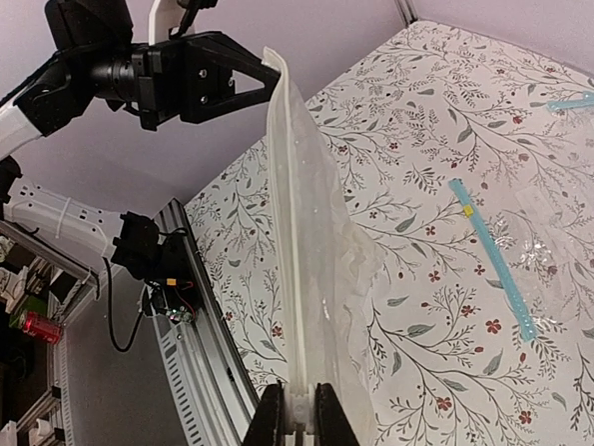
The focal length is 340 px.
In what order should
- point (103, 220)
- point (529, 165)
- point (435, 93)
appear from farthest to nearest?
point (435, 93)
point (103, 220)
point (529, 165)

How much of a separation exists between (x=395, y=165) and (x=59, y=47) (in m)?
0.452

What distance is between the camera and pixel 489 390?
27.8cm

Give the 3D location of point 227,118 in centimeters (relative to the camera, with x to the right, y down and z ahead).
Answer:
(-15.1, -22.6, 70.4)

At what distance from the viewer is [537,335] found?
27.9 cm

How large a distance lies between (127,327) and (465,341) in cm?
59.5

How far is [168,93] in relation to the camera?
0.233 m

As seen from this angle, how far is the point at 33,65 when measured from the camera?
440 mm

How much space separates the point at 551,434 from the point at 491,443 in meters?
0.062

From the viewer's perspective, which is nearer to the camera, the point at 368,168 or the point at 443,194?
the point at 443,194

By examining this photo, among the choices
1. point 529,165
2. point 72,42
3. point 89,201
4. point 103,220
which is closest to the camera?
point 72,42

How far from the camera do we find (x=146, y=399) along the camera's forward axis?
482 millimetres

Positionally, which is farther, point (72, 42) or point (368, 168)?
point (368, 168)

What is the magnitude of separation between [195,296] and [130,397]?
0.748 ft

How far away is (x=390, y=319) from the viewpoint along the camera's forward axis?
14.77 inches

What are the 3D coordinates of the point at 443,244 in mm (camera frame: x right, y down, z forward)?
(179, 26, 390)

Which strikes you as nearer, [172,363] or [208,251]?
[172,363]

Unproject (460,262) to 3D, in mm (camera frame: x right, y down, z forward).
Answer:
(192, 46, 367)

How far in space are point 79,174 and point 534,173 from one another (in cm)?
80.7

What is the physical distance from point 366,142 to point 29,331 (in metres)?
0.894

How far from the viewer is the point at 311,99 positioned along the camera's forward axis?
694 millimetres

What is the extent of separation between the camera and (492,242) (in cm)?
35.7

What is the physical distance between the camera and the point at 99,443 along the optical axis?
476mm
